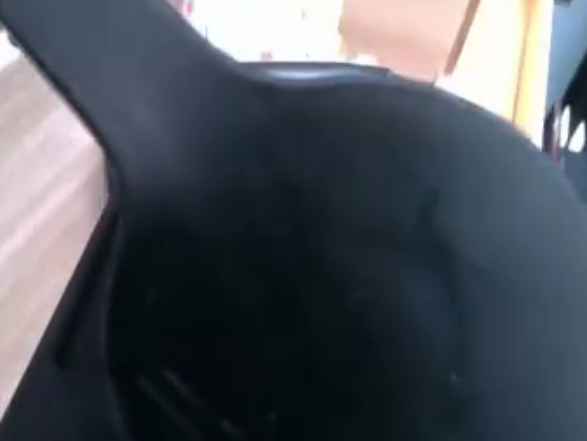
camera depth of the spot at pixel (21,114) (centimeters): 35.0
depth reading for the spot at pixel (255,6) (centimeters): 49.0
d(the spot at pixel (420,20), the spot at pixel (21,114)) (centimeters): 77.7
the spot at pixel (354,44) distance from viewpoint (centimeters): 102.4
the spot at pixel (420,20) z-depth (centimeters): 97.9
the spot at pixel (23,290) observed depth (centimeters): 41.9
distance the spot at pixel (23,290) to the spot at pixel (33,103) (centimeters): 15.2
